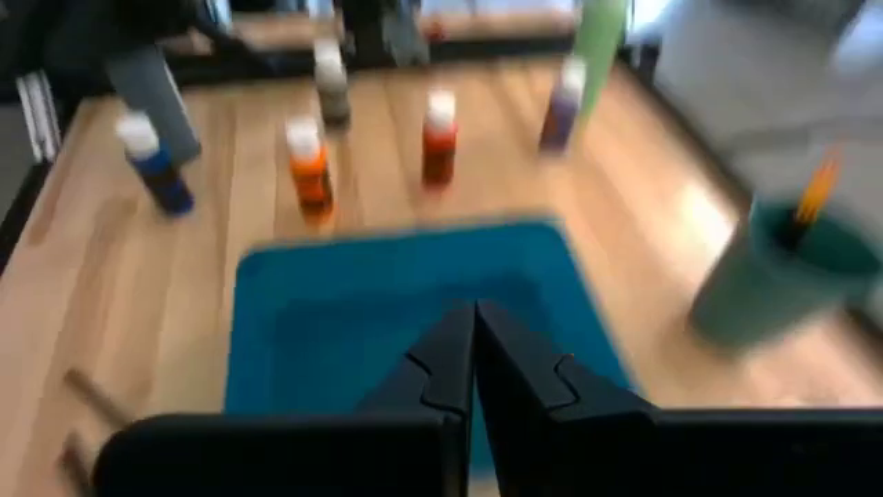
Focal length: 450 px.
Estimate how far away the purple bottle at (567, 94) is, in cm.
47.8
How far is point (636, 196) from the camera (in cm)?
48.8
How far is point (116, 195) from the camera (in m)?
0.452
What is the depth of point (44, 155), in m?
0.477
